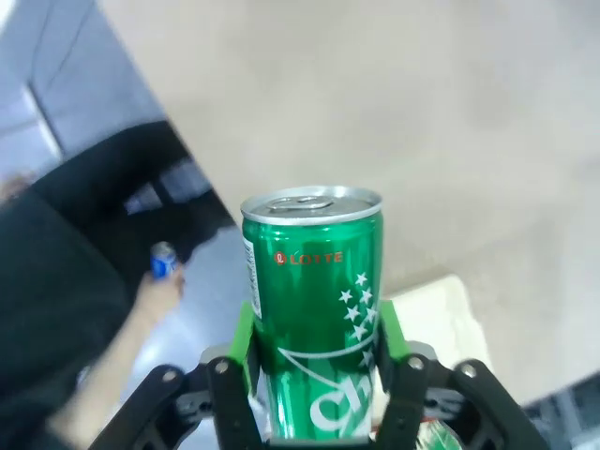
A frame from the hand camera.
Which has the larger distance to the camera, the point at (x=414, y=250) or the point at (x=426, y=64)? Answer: point at (x=414, y=250)
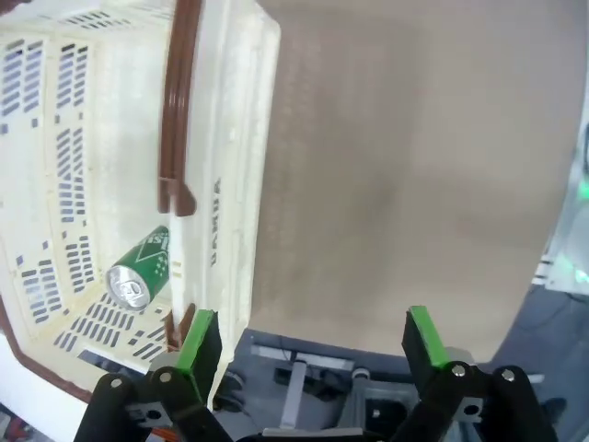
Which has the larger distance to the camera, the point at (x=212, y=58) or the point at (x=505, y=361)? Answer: point at (x=505, y=361)
